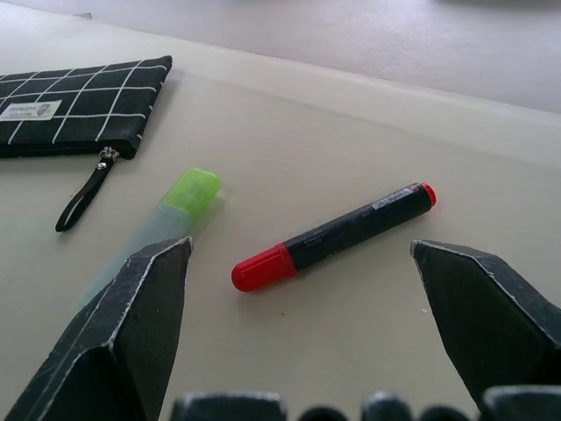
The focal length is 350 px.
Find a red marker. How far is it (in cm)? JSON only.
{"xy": [279, 262], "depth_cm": 17.7}
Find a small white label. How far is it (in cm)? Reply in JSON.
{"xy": [26, 111], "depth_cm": 29.6}
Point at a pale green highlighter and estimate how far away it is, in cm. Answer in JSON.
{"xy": [191, 195], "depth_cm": 21.7}
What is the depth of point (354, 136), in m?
0.239
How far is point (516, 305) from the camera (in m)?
0.063
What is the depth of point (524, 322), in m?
0.060
